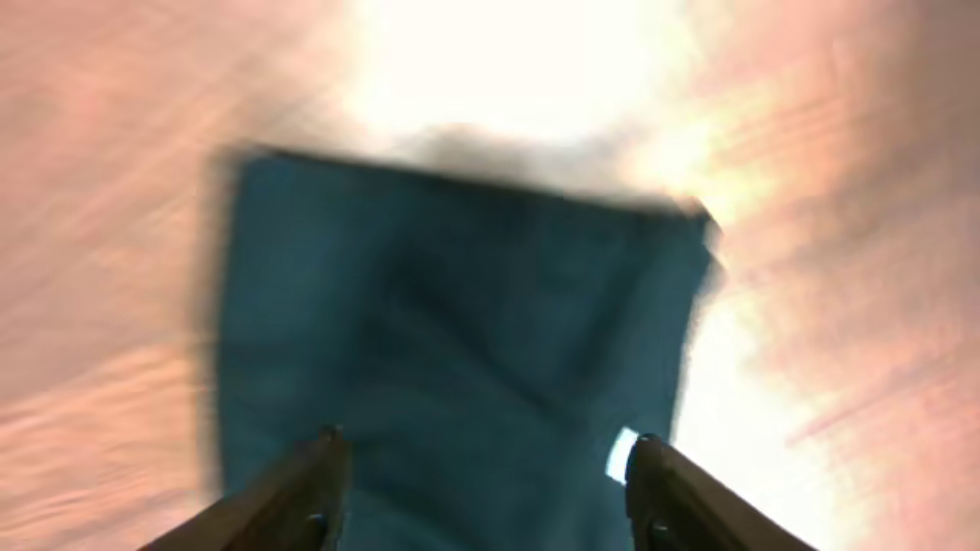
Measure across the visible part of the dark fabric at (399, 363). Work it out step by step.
Real size: about 23.3 cm
Edge pixels: (217, 337), (674, 403)
Apparent size = sqrt((674 - 217)^2 + (403 - 337)^2) = 462 px
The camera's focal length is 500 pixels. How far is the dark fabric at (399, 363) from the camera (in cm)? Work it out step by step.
Distance = focal length * real size / apparent size = 500 * 23.3 / 462 = 25.2 cm
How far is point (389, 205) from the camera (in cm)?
23.0
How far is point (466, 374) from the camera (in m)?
0.251
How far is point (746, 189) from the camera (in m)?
0.231
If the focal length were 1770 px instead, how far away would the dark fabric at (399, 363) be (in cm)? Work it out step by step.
Distance = focal length * real size / apparent size = 1770 * 23.3 / 462 = 89.3 cm
